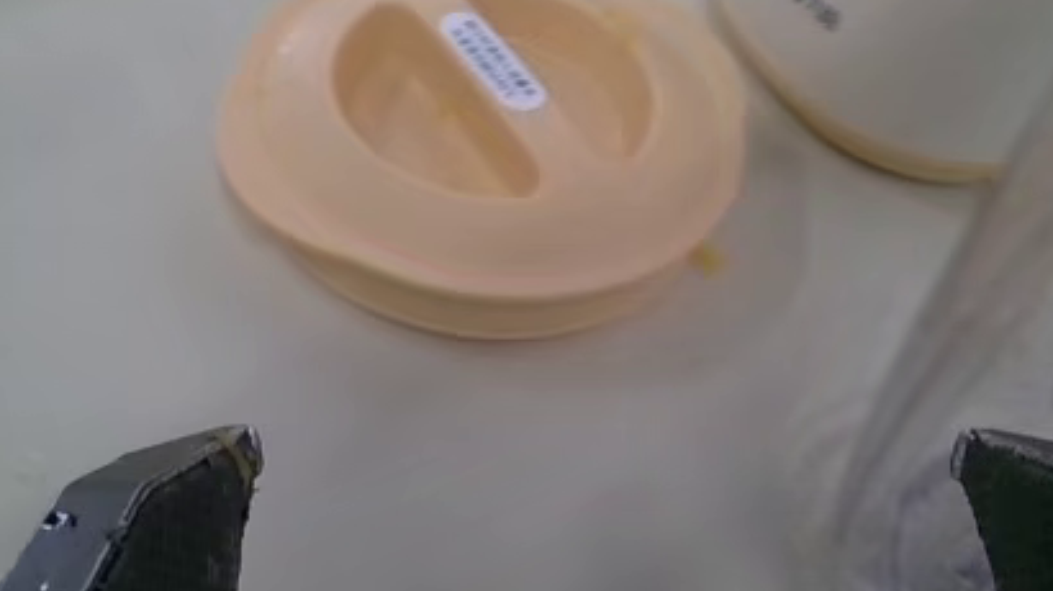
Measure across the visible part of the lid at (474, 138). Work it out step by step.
Physical size: about 12.6 cm
Edges: (234, 79), (728, 202)
Size in pixels = sqrt((728 - 234)^2 + (202 - 79)^2) = 509 px
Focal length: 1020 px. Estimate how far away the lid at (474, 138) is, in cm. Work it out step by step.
Depth = focal length * physical size / size in pixels = 1020 * 12.6 / 509 = 25.2 cm
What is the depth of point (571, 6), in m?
0.280
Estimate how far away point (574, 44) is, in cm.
27.5
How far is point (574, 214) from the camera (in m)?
0.240
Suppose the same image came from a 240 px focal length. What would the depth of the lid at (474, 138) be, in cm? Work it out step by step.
Depth = focal length * physical size / size in pixels = 240 * 12.6 / 509 = 5.9 cm
